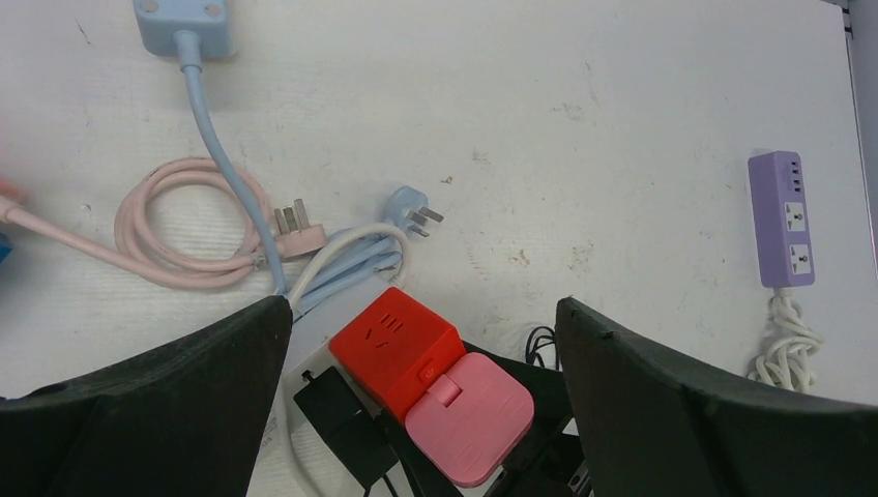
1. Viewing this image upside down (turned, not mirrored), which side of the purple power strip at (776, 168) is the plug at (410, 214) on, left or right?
Right
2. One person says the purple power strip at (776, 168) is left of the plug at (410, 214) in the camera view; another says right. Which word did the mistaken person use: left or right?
Left
